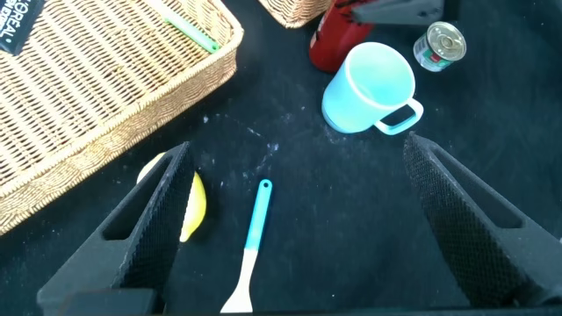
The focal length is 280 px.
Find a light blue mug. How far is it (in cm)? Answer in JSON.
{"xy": [371, 87], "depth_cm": 34.7}
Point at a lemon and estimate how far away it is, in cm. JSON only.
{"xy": [196, 209], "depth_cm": 26.6}
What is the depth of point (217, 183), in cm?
32.3
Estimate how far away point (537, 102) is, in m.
0.468
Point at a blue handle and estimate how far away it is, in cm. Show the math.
Position in the image: (264, 190)
Endpoints: (251, 249), (267, 180)
Span in pixels = sqrt((267 - 251)^2 + (249 - 180)^2) = 71 px
Physical span: about 7.6 cm
Depth = focal length * physical span / span in pixels = 280 * 7.6 / 71 = 30.0 cm
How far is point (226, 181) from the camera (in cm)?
32.6
